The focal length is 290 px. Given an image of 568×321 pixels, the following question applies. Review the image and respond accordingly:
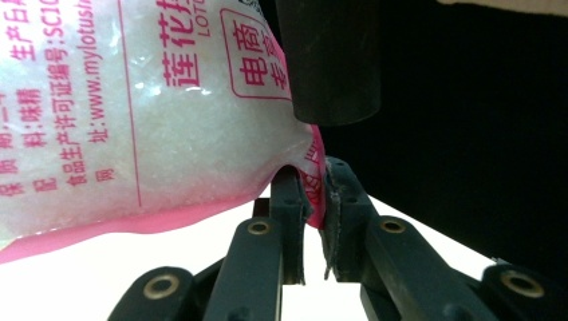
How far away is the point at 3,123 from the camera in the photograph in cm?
7.0

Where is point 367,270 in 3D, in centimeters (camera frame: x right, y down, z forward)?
(2.2, 2.8, 7.5)

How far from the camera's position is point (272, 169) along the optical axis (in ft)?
0.330

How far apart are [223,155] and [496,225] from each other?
0.317 meters

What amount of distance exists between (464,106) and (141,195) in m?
0.298

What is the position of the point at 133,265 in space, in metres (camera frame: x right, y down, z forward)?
(-0.103, 0.072, 0.197)

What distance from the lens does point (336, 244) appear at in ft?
0.271

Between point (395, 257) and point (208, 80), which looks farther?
point (208, 80)

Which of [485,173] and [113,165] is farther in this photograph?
[485,173]

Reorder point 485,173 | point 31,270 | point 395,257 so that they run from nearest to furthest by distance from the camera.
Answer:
point 395,257, point 31,270, point 485,173

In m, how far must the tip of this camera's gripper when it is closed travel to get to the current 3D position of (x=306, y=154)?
0.011

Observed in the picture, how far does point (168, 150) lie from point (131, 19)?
0.037 meters

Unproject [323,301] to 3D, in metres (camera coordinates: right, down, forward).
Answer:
(0.028, 0.100, 0.205)

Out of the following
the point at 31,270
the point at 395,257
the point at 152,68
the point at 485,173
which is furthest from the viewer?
the point at 485,173

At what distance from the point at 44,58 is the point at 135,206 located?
0.045 meters

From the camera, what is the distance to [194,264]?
209 mm

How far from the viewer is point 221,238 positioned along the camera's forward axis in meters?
0.238

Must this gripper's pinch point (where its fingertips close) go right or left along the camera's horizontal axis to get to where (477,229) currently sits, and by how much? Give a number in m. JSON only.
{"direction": "right", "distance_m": 0.193}

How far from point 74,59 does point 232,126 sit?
1.74 inches

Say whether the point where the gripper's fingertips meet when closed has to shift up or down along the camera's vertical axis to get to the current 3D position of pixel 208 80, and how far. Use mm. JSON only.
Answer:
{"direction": "up", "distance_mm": 31}

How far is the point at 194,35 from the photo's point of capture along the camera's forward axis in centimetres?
8.6

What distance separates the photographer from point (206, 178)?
0.302ft

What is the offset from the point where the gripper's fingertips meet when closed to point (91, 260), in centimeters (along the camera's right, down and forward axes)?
(-13.9, 6.0, 8.1)

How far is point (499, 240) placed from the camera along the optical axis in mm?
296

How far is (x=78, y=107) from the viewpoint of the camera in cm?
7.6

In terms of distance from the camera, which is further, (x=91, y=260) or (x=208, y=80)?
(x=91, y=260)

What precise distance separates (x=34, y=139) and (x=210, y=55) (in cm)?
5.1
